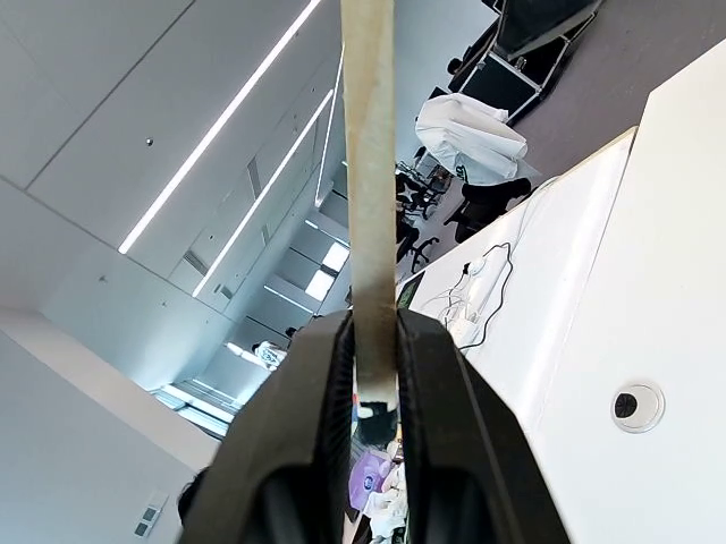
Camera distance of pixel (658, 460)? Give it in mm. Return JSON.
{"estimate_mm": 326}
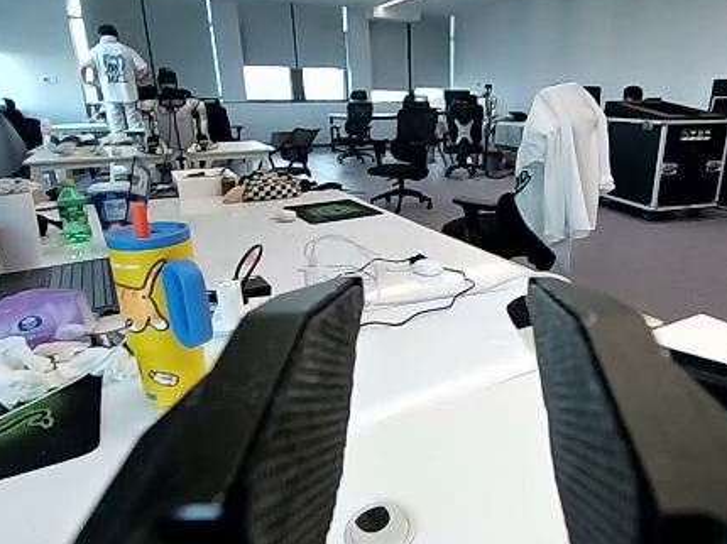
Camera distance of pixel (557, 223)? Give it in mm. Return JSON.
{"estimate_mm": 1982}
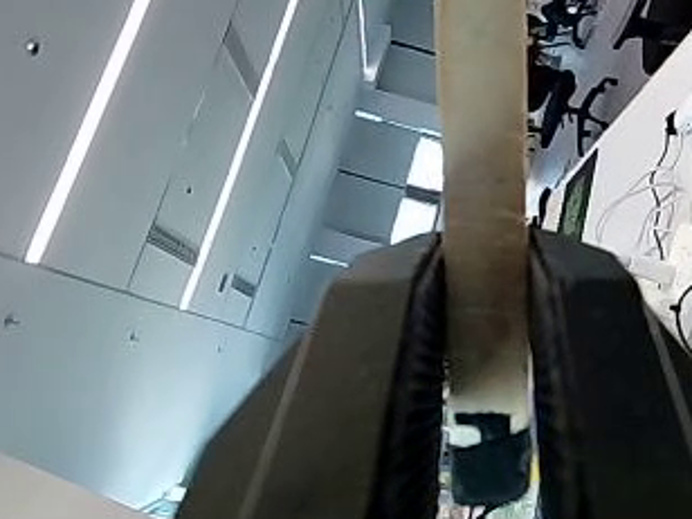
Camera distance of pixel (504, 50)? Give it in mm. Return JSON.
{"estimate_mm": 80}
